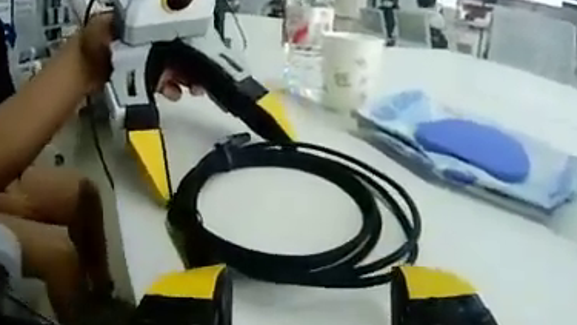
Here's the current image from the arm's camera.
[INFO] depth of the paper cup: 13 inches
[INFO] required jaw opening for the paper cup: 2 inches
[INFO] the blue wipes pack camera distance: 10 inches
